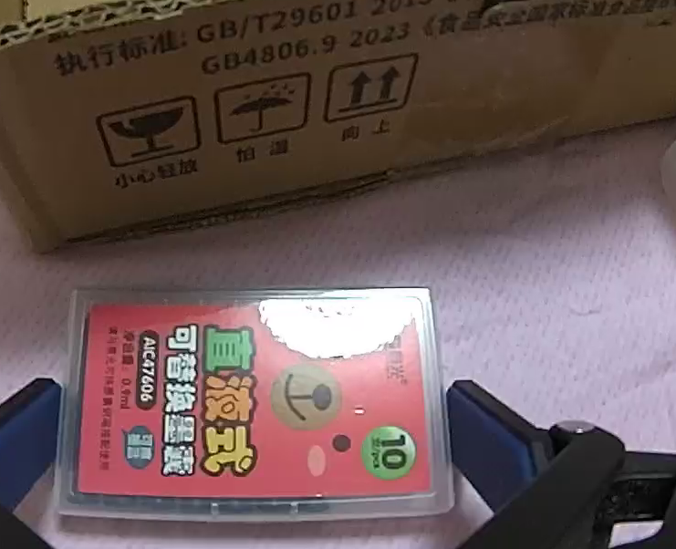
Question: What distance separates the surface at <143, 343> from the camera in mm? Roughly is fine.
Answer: 143 mm

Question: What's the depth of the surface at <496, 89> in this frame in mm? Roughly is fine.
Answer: 157 mm

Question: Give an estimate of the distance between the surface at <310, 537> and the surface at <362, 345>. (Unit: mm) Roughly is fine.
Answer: 44 mm

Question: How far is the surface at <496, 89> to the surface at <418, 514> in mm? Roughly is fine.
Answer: 99 mm

